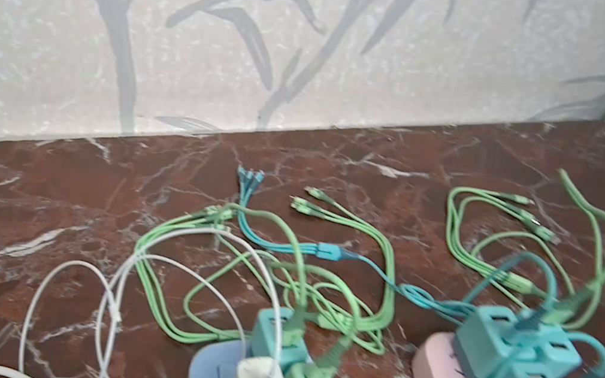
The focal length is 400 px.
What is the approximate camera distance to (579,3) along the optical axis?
0.736 m

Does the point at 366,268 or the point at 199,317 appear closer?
the point at 199,317

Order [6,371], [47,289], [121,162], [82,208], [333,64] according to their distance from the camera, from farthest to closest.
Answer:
[333,64]
[121,162]
[82,208]
[47,289]
[6,371]

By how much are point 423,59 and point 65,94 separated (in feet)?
1.715

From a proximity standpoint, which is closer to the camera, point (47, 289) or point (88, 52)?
point (47, 289)

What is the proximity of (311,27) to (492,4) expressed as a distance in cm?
26.0

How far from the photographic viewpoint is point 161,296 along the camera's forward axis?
0.350 metres

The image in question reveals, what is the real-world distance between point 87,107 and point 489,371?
20.70 inches

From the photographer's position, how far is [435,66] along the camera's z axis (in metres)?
0.707

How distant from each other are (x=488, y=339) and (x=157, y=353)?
0.248 meters

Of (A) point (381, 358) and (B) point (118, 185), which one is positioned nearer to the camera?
(A) point (381, 358)

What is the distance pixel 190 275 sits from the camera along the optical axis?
380 millimetres

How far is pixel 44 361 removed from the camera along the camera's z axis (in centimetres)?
27.5

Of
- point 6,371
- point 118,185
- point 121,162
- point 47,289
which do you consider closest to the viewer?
point 6,371

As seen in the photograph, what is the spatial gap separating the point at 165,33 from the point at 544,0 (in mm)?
538

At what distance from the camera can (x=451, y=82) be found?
735 mm

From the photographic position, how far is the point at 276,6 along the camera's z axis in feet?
1.839

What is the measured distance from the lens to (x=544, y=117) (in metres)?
0.852

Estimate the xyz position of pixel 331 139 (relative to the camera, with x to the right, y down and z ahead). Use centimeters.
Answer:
(3.4, -6.4, 62.7)

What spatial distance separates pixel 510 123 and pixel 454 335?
49.6cm

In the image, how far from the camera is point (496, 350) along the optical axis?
12.28 inches

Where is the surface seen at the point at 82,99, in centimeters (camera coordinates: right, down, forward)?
(-30.1, -11.8, 51.6)

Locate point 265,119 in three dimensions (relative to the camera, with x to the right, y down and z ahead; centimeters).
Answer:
(-6.3, -9.8, 64.5)
